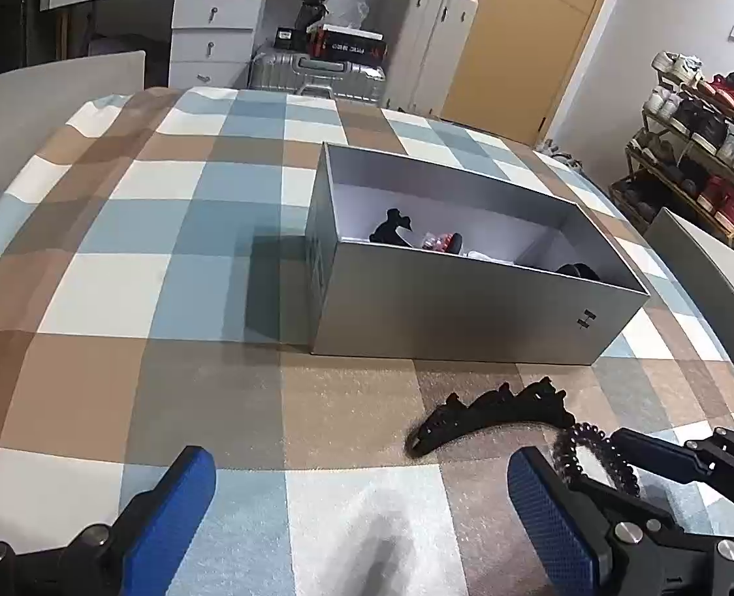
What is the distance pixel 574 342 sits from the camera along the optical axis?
8.16 inches

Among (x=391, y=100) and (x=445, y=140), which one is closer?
(x=445, y=140)

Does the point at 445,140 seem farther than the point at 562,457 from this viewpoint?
Yes

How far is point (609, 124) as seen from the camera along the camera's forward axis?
1.786 meters

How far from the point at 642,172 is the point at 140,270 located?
6.366 ft

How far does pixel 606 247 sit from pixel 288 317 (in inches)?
7.83

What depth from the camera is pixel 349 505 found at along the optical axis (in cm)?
13.5

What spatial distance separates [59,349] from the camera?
5.75 inches

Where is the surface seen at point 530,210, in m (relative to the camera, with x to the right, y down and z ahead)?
(0.112, -0.062, 0.256)

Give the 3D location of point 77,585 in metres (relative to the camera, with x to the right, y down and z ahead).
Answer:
(-0.054, 0.050, 0.044)

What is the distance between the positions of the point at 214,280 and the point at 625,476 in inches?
9.59

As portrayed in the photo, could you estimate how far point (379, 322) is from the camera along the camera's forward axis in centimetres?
17.3

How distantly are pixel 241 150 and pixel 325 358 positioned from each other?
231 mm

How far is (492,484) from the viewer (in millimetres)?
154

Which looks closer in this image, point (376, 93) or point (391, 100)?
point (376, 93)

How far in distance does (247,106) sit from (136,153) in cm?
17.1

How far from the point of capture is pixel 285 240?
24.2cm

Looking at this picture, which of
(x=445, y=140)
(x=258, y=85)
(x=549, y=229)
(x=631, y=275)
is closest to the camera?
(x=631, y=275)

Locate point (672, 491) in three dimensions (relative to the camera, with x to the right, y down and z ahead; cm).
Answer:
(18.8, 11.0, 17.0)

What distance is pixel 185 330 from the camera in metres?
0.174

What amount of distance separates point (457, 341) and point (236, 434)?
0.110m

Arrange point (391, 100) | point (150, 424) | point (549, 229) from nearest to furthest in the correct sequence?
point (150, 424)
point (549, 229)
point (391, 100)

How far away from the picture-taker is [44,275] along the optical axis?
0.569 feet
